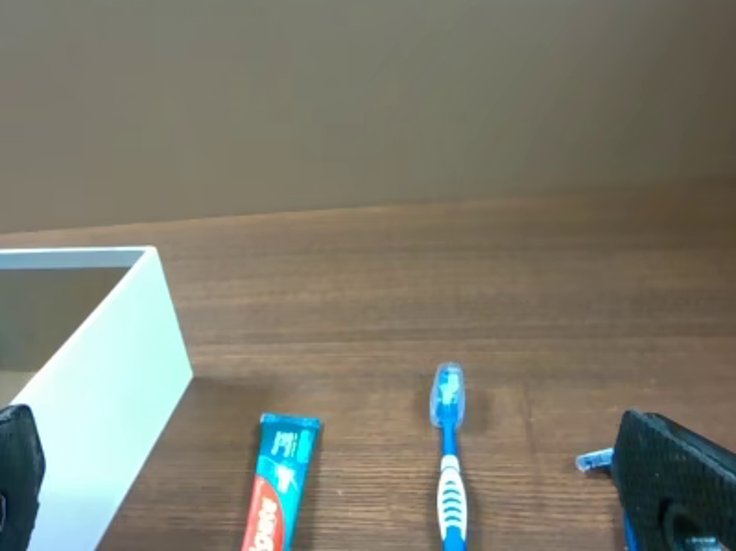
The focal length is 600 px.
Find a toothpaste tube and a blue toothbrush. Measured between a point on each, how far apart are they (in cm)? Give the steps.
Toothpaste tube: pixel (288, 432), depth: about 33.6 cm
Blue toothbrush: pixel (449, 376), depth: about 34.4 cm
Gap in the image plane: about 9.6 cm
Depth gap = 34.4 - 33.6 = 0.8 cm
Straight-line distance = sqrt(gap in the image plane^2 + depth gap^2) = sqrt(9.6^2 + 0.8^2) = 9.6 cm
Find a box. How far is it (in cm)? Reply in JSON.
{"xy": [63, 312], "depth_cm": 38.6}
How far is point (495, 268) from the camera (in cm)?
48.8
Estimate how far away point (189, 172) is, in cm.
62.8
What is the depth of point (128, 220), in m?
0.661
